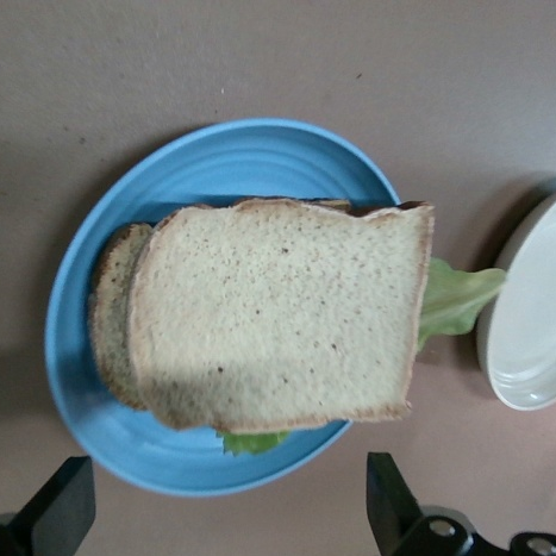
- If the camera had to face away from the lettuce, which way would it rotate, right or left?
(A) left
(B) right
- (A) left
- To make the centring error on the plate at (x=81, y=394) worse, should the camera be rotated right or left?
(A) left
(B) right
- (B) right
